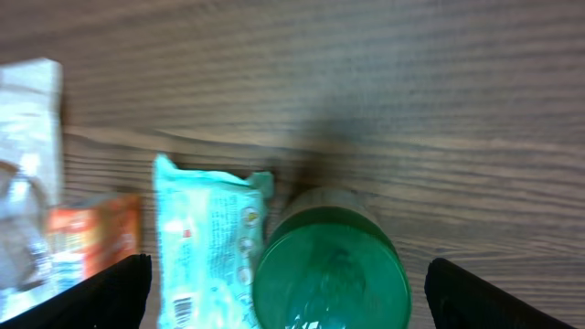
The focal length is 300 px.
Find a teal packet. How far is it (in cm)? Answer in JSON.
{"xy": [212, 209], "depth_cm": 18.1}
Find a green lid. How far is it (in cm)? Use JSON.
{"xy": [332, 283], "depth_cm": 11.0}
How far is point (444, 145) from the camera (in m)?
0.19
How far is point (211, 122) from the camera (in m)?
0.20
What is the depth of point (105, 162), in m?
0.22
